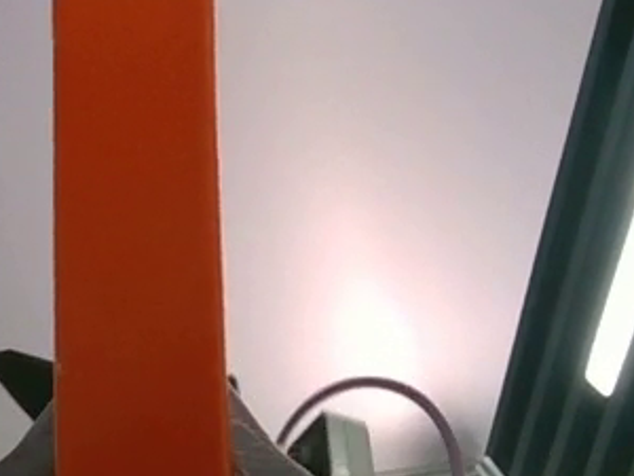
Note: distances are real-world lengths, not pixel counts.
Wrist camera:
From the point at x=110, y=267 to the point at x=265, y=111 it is 0.84 meters.
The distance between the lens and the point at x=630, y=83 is 2.59 meters.
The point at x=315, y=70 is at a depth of 0.91 meters.
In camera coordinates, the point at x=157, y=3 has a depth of 0.09 meters.
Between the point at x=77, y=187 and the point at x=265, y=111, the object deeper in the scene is the point at x=265, y=111.
